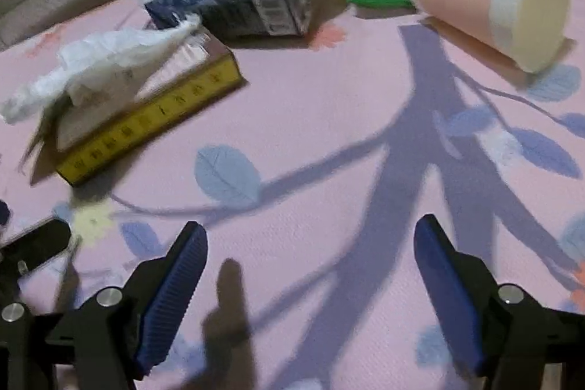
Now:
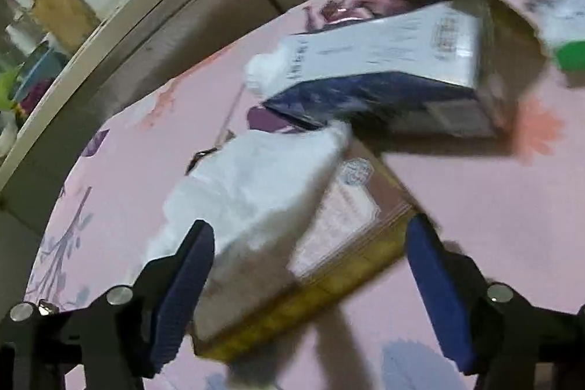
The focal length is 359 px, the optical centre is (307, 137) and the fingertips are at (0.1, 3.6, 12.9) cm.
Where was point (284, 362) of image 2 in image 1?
[120, 176]
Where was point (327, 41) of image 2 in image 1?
out of view
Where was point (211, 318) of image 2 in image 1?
[71, 131]
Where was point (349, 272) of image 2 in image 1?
[182, 97]
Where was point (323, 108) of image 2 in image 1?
[187, 5]
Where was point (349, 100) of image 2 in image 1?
out of view
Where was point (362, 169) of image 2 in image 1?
[203, 38]
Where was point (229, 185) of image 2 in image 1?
[107, 45]
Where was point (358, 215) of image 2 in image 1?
[194, 59]
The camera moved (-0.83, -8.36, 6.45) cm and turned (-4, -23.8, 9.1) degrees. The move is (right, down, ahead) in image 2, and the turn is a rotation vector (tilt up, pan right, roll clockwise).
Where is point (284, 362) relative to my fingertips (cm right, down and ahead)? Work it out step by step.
Match in image 1: (120, 176)
Lens distortion: too large to triangulate
Depth ≈ 13.9 cm
Right of the camera ≈ -1.0 cm
Down from the camera ≈ 10.2 cm
Offset = (right, down, depth) − fingertips = (-1.0, 10.2, 13.9) − (0.1, 3.6, 12.9) = (-1.1, 6.6, 1.0) cm
Between the fingers? no
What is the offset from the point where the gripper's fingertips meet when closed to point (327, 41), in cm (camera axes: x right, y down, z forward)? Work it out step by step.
Match in image 1: out of view, so can't triangulate
Depth ≈ 16.8 cm
Right of the camera = (x − centre x) × depth ÷ focal length = (327 − 307) × 16.8 ÷ 359 = 0.9 cm
Down from the camera = (y − centre y) × depth ÷ focal length = (41 − 137) × 16.8 ÷ 359 = -4.5 cm
Offset = (right, down, depth) − fingertips = (0.9, -4.5, 16.8) − (0.1, 3.6, 12.9) = (0.8, -8.1, 3.9) cm
Between the fingers? no
